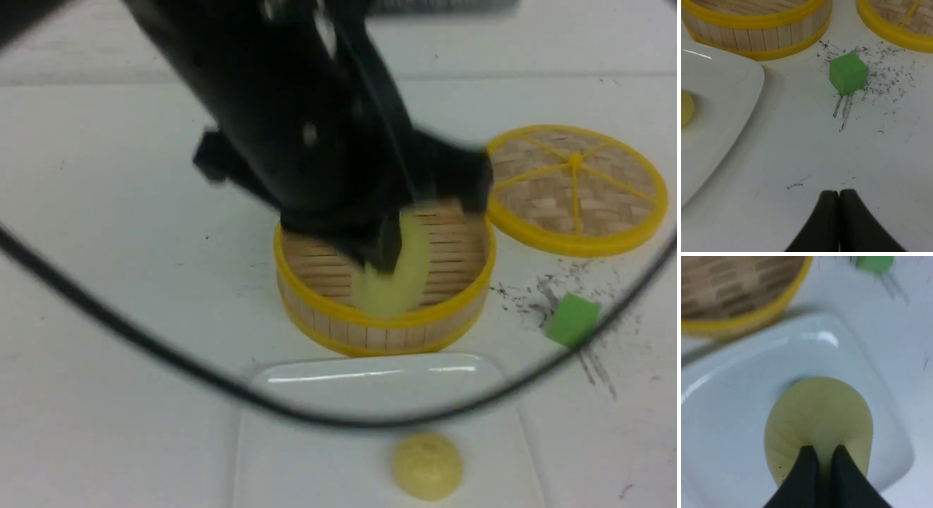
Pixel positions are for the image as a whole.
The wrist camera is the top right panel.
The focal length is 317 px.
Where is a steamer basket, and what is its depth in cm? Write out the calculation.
Position in the image: (755, 35)
Edges: (687, 30), (826, 30)
Span in the image = 826 - 687 = 139 px
Actual span ≈ 18.9 cm
Distance from the camera = focal length · actual span / span in the image = 317 · 18.9 / 139 = 43.1 cm
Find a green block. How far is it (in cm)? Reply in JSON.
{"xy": [847, 72], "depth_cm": 37.9}
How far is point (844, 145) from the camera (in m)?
0.362
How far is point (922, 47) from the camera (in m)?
0.451
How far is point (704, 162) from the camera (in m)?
0.333
